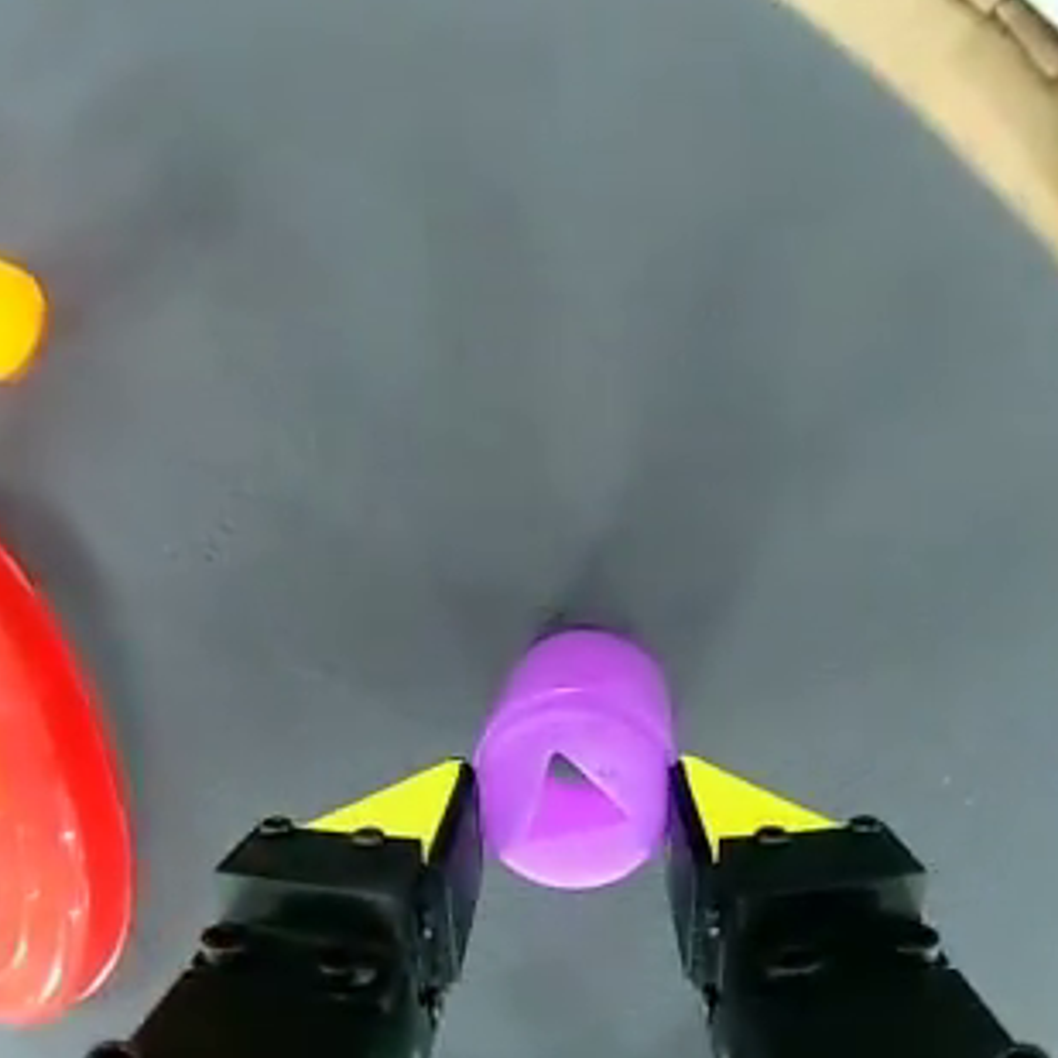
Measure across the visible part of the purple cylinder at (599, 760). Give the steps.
Physical size ≈ 3.0 cm
Endpoints: (474, 760), (672, 760)
Size in pixels = 672 − 474 = 198 px
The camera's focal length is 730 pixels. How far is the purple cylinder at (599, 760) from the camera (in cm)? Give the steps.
Depth = focal length × physical size ÷ size in pixels = 730 × 3.0 ÷ 198 = 11.1 cm
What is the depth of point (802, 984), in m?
0.06
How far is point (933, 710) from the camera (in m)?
0.17
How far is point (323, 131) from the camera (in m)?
0.16
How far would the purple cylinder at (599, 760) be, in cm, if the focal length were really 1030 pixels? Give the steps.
Depth = focal length × physical size ÷ size in pixels = 1030 × 3.0 ÷ 198 = 15.6 cm
